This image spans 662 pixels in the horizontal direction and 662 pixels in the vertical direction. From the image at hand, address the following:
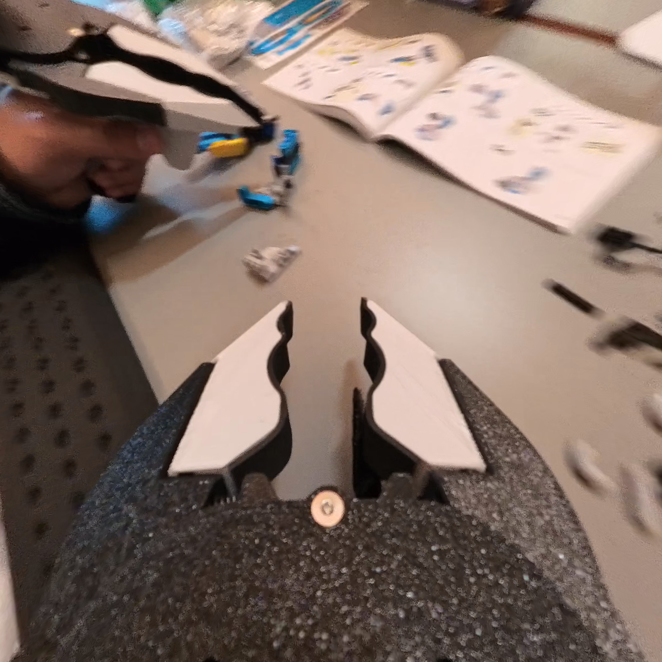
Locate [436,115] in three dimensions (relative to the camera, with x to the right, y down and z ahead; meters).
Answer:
(0.092, -0.188, 0.243)

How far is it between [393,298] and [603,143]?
0.208 m

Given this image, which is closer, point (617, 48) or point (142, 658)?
point (142, 658)

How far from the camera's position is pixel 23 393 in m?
0.189

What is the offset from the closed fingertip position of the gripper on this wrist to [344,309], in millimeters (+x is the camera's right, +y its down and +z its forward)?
(11, 0, 47)

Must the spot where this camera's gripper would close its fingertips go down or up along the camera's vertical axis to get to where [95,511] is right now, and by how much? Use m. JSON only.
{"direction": "down", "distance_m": 0.051}

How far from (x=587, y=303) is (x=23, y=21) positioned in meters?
0.372

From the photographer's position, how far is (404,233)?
8.54 inches

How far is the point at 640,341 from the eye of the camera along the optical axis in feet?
0.506

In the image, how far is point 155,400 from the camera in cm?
19.0

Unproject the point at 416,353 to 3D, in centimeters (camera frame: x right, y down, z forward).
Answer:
(3.0, 0.8, 9.7)

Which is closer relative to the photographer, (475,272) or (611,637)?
(611,637)

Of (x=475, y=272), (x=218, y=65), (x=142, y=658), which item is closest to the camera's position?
(x=142, y=658)

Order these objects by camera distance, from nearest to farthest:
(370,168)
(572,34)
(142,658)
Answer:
1. (142,658)
2. (370,168)
3. (572,34)

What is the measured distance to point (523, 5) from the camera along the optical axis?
297mm

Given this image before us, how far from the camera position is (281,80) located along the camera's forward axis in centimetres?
32.9

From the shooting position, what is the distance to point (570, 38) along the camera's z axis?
0.903 ft

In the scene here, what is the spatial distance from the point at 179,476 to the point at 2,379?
24.2 centimetres

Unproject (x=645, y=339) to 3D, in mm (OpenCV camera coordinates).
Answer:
(175, 5, 154)

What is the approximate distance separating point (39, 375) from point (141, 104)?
193 millimetres

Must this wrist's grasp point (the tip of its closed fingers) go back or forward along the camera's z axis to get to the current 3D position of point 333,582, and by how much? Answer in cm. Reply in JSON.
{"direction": "back", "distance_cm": 11.0}

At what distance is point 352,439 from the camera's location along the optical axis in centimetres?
16.4

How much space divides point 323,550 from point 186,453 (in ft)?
0.127

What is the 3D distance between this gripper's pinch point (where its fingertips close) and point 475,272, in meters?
0.113

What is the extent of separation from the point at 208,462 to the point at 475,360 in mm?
159

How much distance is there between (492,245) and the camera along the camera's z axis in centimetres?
20.0

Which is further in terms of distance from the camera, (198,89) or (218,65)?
(218,65)
